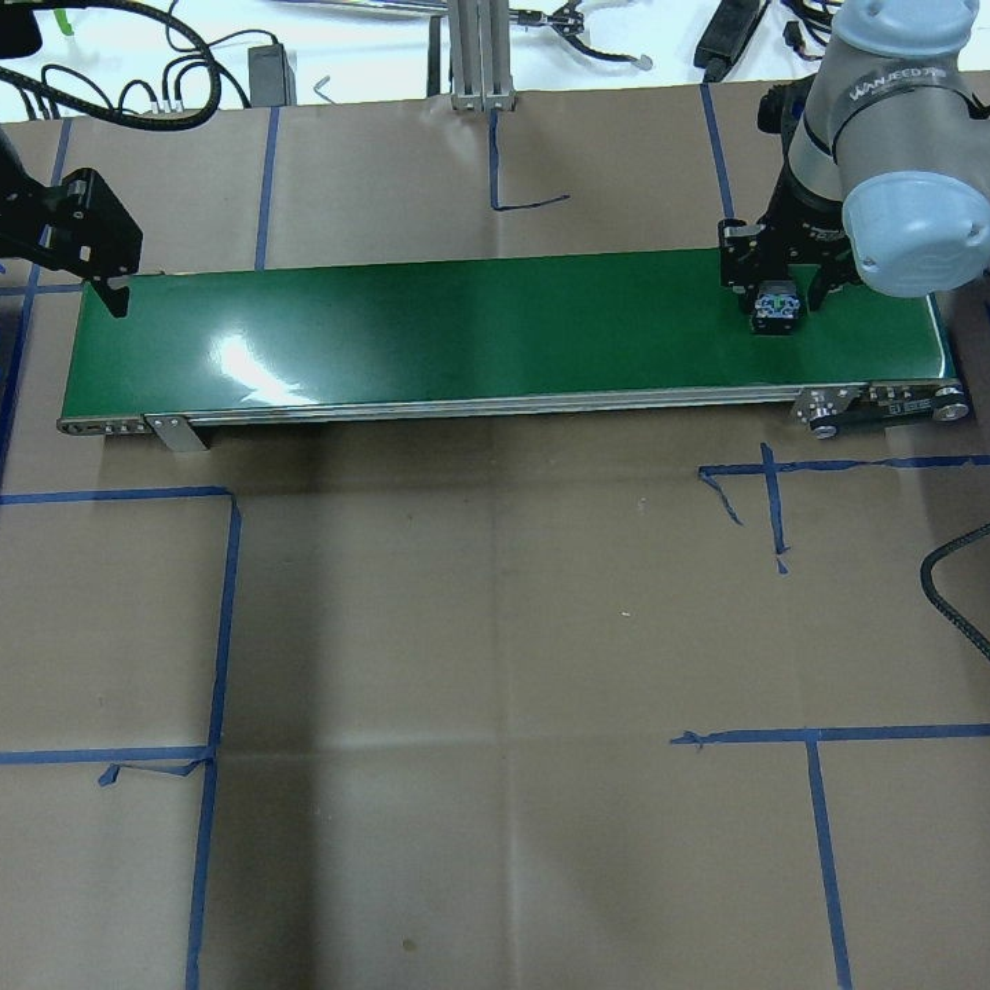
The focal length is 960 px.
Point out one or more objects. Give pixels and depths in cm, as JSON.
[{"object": "black power adapter", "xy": [272, 79], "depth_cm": 120.8}]
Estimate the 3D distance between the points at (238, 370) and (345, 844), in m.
0.419
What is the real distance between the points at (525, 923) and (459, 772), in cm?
12.3
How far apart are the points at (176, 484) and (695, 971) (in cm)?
60.4
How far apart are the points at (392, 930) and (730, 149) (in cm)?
83.5
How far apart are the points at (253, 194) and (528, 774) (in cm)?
67.4
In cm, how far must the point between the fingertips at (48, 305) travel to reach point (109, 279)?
6.1
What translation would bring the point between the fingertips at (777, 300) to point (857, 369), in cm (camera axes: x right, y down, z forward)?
6.1, 6.5, -2.6
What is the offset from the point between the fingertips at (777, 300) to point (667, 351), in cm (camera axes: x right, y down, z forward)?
-9.9, 4.6, -0.5
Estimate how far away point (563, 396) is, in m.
0.852
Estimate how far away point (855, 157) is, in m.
0.559
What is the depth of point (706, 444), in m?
0.892
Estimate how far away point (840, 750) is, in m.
0.771
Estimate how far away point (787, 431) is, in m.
0.892
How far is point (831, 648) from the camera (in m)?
0.803
